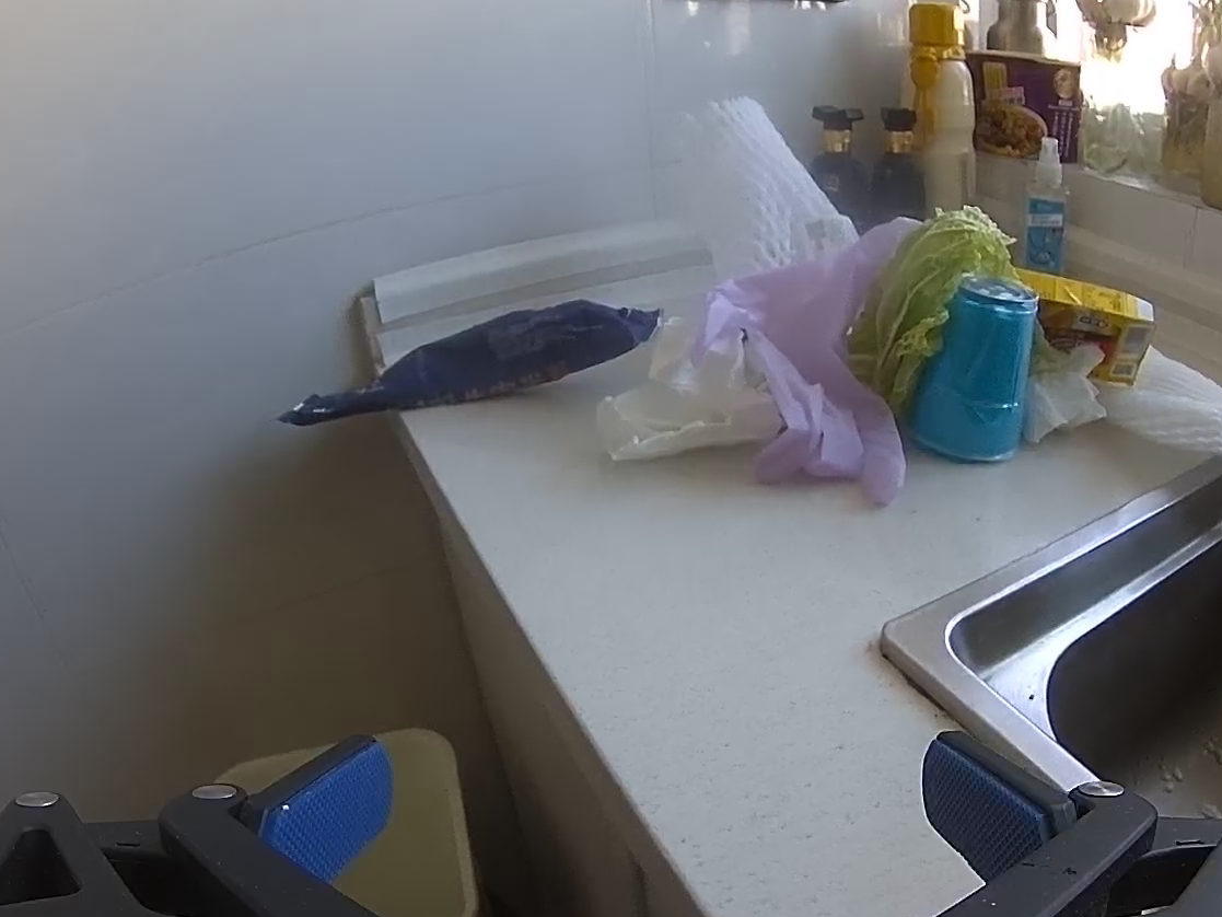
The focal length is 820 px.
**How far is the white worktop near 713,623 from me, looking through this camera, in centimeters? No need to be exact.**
approximately 30 cm

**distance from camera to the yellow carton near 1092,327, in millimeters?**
approximately 371 mm

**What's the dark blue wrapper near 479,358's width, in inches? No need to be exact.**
approximately 2 in

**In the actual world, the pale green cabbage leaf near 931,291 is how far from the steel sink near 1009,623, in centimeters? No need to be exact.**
approximately 16 cm

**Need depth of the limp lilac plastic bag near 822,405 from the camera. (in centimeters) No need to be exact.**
approximately 36 cm

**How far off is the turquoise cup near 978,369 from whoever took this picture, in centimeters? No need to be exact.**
approximately 35 cm

